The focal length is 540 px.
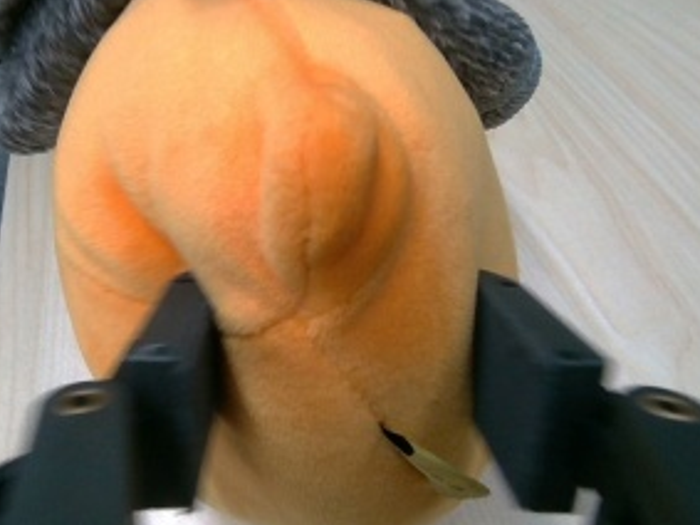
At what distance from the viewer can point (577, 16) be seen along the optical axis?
13.61 inches

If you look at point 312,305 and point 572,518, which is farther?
point 572,518

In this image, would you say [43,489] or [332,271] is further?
[332,271]

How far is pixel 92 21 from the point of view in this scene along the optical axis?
0.380 ft

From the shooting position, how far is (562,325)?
82 mm

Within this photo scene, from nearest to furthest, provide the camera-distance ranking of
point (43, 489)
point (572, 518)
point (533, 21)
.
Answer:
1. point (43, 489)
2. point (572, 518)
3. point (533, 21)

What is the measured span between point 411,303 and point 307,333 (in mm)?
17

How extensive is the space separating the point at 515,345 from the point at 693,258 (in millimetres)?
185

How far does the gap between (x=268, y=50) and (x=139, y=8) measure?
0.028 m

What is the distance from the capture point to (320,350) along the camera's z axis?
80 mm

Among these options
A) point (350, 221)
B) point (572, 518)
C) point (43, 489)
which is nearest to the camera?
point (43, 489)

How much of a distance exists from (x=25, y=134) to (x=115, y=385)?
0.352 ft

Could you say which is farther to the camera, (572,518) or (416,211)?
(572,518)

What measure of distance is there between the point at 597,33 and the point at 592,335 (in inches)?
8.42

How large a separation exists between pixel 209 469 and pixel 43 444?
0.043 m

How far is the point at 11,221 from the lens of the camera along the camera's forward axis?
232 mm

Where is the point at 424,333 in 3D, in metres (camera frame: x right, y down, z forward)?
(0.011, 0.011, 0.085)

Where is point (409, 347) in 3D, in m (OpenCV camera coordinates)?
(0.009, 0.013, 0.085)

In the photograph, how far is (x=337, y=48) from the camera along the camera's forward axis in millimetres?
89

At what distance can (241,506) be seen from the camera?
0.094 meters

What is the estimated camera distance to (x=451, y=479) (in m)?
0.091

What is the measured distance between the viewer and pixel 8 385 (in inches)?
7.19

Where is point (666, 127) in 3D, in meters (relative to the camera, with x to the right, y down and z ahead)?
(0.152, -0.065, 0.279)
